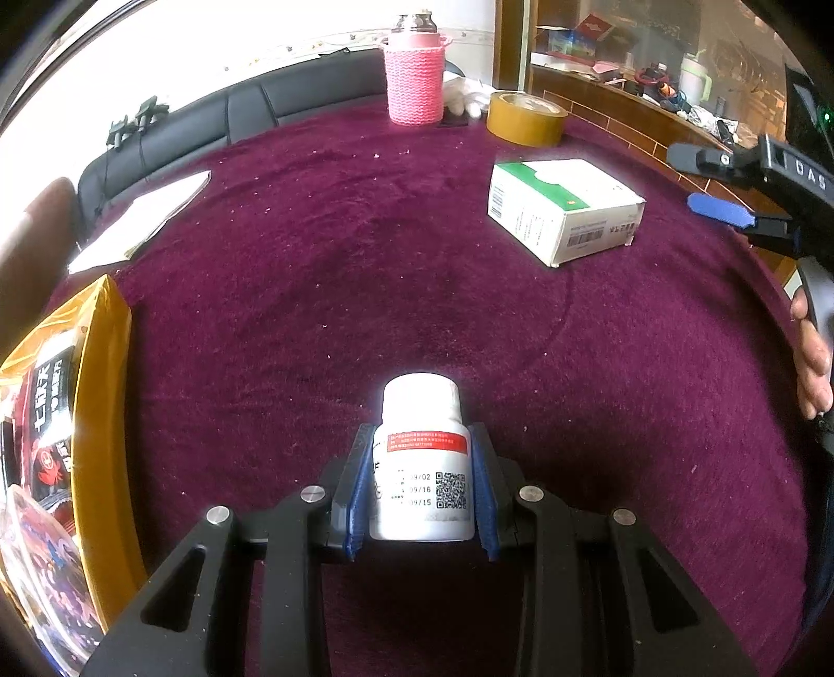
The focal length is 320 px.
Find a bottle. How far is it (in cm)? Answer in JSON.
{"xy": [421, 440], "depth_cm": 8.7}
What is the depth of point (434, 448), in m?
0.087
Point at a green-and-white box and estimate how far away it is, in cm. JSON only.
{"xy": [566, 210], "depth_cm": 15.8}
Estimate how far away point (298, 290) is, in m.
0.179
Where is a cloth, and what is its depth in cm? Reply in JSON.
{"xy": [340, 257], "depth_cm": 19.5}
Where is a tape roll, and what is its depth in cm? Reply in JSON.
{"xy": [522, 118], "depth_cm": 30.1}
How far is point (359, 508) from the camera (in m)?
0.076
